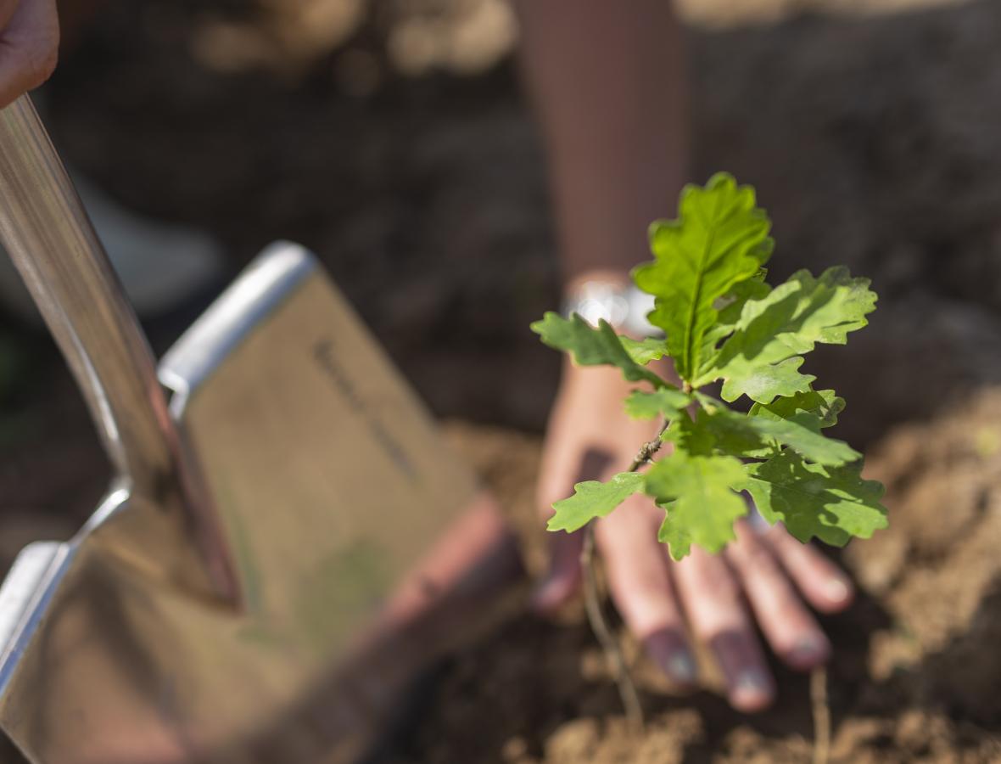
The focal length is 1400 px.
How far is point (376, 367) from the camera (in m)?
0.72
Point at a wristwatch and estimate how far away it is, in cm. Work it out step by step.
Position in the image: (612, 306)
Edges: (567, 295), (662, 333)
Apparent size = √((662 - 567)² + (333 - 295)²) = 102 px
Actual size ≈ 5.8 cm
Distance from the camera = focal length × actual size / apparent size = 1400 × 5.8 / 102 = 79.6 cm
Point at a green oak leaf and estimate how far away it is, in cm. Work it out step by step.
Position in the image: (702, 263)
Edges: (674, 367), (733, 179)
Apparent size = √((733 - 674)² + (367 - 179)²) = 197 px
Actual size ≈ 6.7 cm
Distance from the camera = focal length × actual size / apparent size = 1400 × 6.7 / 197 = 47.6 cm
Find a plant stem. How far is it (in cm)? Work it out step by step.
Position in the image: (595, 603)
Edges: (629, 723), (665, 419)
Apparent size = √((665 - 629)² + (723 - 419)²) = 306 px
Actual size ≈ 13.6 cm
Distance from the camera = focal length × actual size / apparent size = 1400 × 13.6 / 306 = 62.2 cm
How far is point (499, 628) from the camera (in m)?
0.75
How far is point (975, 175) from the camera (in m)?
0.90
